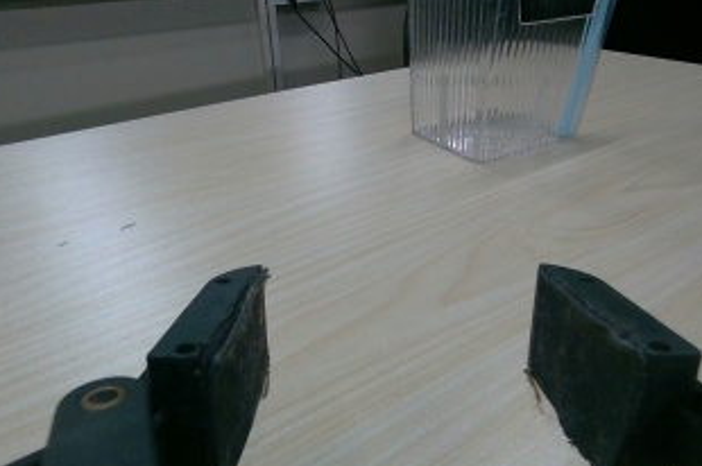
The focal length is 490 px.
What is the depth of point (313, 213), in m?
0.270
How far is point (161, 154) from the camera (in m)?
0.351
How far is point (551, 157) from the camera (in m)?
0.330
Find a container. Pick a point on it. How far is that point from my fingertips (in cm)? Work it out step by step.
Where the fingertips would meet: at (404, 297), depth ≈ 11.4 cm
Container: at (503, 46), depth ≈ 27.9 cm
Ahead = object depth − fingertip depth = 27.9 − 11.4 = 16.5 cm
Right of the fingertips ≈ 7.1 cm
Down from the fingertips ≈ -13.2 cm
Total distance = √(ahead² + right² + down²) = √(16.5² + 7.1² + (-13.2)²) = 22.3 cm
